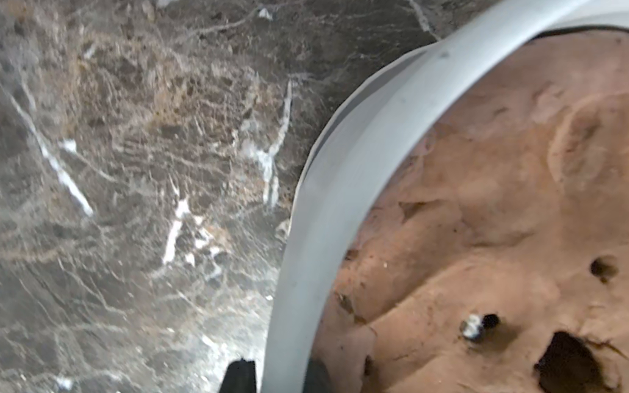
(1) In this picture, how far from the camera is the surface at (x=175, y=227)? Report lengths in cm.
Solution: 24.9 centimeters
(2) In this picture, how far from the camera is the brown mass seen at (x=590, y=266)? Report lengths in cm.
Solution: 11.0 centimeters
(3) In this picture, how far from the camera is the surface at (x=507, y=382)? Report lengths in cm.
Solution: 11.6 centimeters
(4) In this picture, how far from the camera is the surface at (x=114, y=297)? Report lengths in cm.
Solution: 25.3 centimeters
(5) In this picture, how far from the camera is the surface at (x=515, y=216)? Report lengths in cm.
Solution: 10.9 centimeters
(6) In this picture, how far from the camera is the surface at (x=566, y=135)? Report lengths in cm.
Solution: 10.3 centimeters
